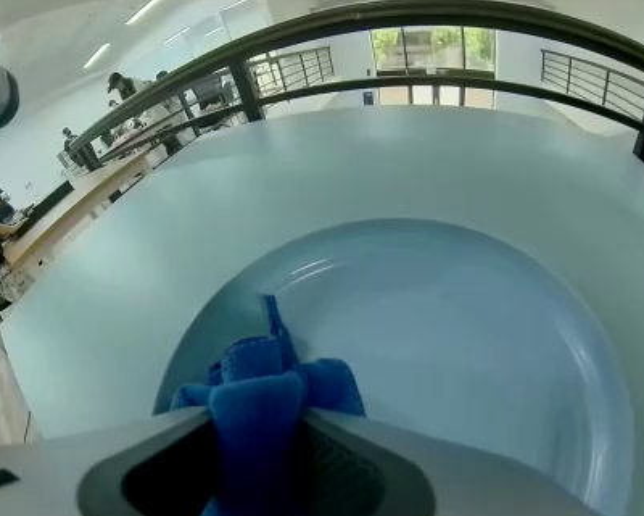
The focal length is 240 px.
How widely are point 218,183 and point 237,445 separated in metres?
0.395

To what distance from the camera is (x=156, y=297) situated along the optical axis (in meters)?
0.202

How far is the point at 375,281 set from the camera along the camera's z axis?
0.178m

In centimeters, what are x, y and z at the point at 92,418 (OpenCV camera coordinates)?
(-17.6, 12.9, 10.9)

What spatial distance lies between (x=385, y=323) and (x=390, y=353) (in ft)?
0.070

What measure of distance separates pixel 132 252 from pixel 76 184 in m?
1.434

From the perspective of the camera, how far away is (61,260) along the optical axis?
0.300 m

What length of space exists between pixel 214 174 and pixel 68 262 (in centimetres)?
33.4

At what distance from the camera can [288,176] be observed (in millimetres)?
346

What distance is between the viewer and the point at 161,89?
30.79 inches

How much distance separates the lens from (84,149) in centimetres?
105.0

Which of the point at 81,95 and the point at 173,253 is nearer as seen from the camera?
the point at 173,253

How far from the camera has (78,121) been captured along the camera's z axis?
3140 mm

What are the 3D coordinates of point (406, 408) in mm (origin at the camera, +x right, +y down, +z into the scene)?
(51, 81, 121)

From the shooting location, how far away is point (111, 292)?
0.703ft

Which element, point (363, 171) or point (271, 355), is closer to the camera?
point (271, 355)

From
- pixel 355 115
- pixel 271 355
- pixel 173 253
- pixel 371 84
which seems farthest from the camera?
pixel 371 84

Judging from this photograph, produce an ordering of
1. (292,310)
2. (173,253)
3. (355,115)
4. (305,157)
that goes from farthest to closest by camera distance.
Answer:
(355,115) → (305,157) → (173,253) → (292,310)

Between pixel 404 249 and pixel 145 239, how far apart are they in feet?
1.093

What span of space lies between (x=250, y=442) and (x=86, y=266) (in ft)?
1.312

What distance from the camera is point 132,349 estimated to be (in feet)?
0.518

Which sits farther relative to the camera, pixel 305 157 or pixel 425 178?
pixel 305 157

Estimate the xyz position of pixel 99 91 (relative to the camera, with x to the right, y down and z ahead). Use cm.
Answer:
(-467.9, -409.4, 339.3)
